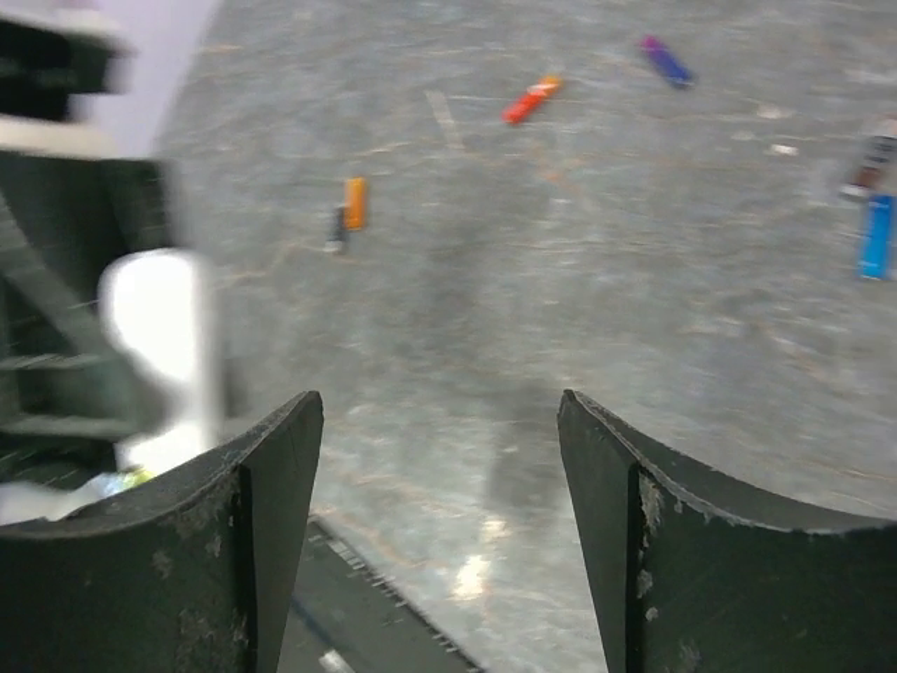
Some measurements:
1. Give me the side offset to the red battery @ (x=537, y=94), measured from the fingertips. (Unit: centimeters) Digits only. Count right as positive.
6.9
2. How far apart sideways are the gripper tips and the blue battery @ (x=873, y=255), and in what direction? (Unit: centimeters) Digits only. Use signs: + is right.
21.6
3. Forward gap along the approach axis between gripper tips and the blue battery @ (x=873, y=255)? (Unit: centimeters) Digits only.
11.8
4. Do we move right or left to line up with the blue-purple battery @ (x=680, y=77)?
right
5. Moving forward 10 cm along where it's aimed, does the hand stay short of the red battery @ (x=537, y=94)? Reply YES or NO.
YES
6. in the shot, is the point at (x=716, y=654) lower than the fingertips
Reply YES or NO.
YES
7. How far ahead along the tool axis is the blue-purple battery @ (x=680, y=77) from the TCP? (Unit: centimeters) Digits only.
25.0
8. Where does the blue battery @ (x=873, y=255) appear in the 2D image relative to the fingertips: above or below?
above
